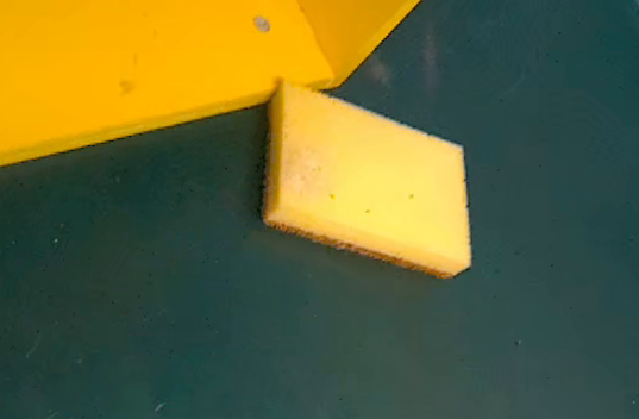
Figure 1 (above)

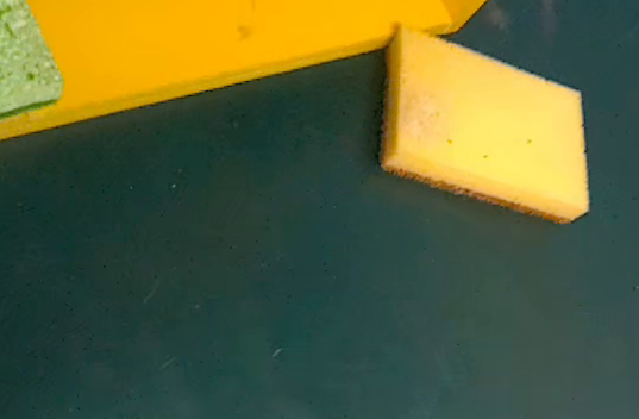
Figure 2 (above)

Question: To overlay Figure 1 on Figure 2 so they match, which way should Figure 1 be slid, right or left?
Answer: Right.

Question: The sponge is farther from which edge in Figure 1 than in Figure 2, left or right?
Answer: Right.

